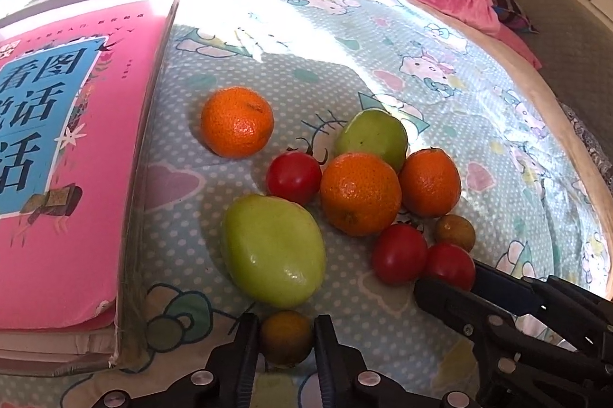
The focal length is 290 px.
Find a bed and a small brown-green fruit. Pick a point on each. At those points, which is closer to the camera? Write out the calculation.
Bed: at (508, 122), depth: about 29.3 cm
Small brown-green fruit: at (286, 337), depth: about 11.0 cm
Depths: 11.0 < 29.3
Closer: small brown-green fruit
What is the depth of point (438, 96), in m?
0.240
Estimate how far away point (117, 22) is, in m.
0.162
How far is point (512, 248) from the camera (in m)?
0.172
